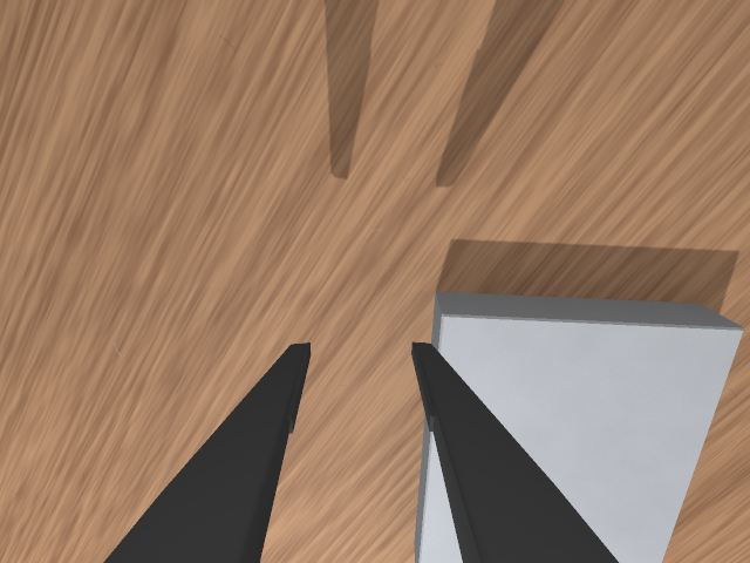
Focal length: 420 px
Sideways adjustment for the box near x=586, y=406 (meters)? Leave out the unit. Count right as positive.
0.090
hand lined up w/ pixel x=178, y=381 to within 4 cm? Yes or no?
No.
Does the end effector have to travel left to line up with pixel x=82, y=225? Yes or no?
Yes.
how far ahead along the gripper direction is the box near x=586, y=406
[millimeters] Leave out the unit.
19
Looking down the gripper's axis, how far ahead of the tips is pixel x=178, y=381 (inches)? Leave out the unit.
2.3
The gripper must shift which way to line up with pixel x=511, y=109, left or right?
right
